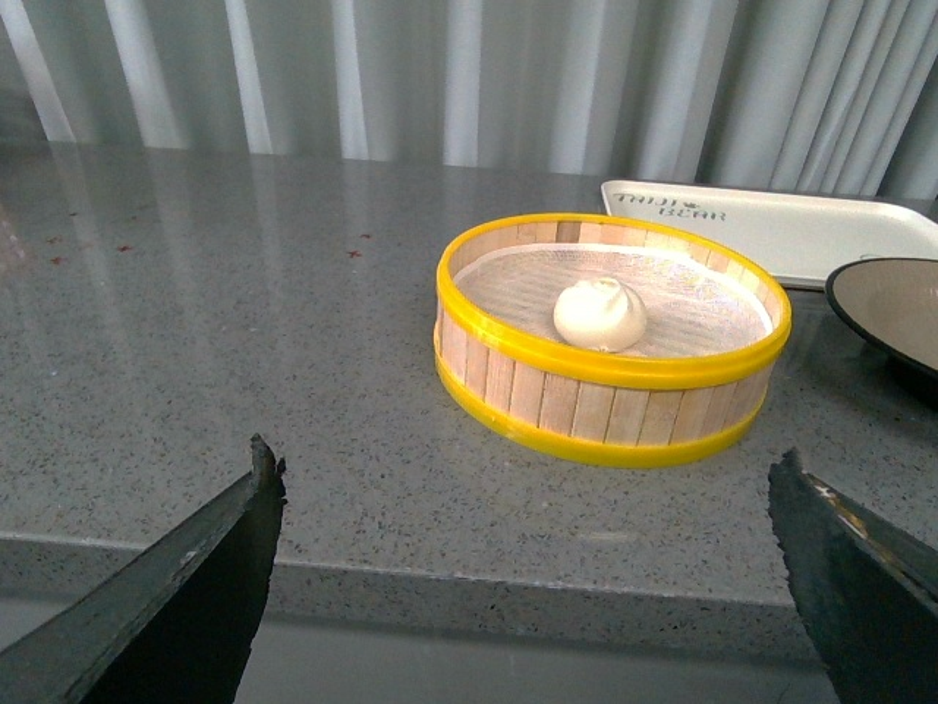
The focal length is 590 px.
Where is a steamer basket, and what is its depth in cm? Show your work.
Position in the image: (567, 402)
Edges: (437, 319), (774, 362)
Size in pixels = √((774 - 437)² + (362 - 319)²) = 340 px
Real size ≈ 18.7 cm
Depth = focal length × real size / size in pixels = 590 × 18.7 / 340 = 32.5 cm
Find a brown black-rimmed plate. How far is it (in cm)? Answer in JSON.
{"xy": [884, 297], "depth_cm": 43.3}
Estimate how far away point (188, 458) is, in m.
0.306
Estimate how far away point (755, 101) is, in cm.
73.5
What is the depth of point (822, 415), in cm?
36.4
